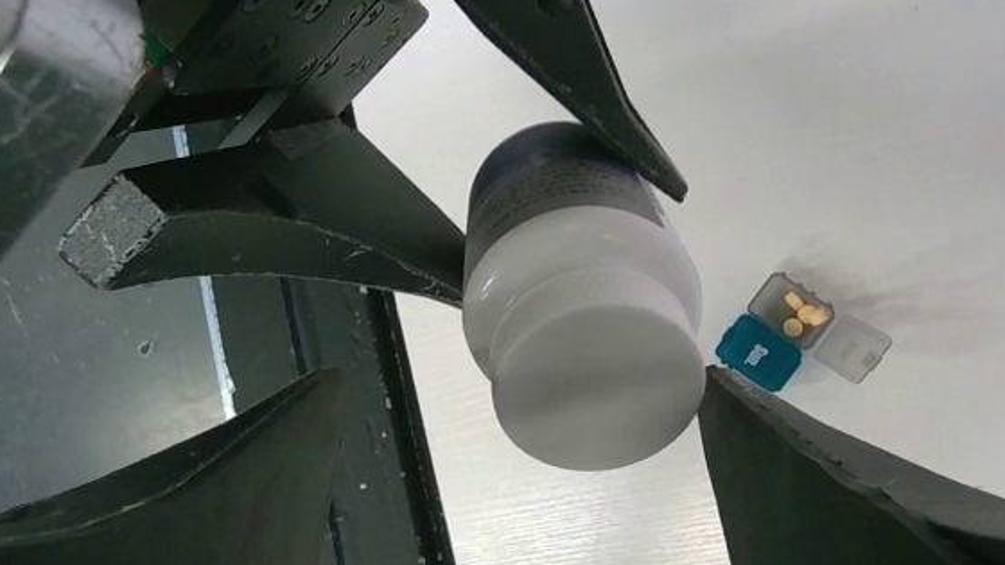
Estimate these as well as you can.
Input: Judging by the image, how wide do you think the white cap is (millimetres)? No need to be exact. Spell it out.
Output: Thirty-seven millimetres.
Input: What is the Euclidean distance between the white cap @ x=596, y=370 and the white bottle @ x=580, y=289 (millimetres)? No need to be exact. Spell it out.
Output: Fifteen millimetres.
